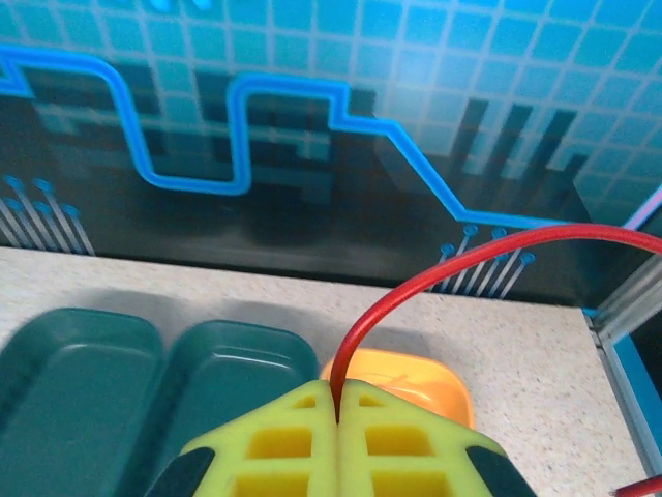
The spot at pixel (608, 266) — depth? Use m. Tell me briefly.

It's about 0.542 m away.

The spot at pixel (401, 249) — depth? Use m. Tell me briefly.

It's about 0.544 m away.

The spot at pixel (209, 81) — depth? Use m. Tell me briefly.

It's about 0.388 m away.

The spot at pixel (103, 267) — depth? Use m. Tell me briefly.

It's about 0.575 m away.

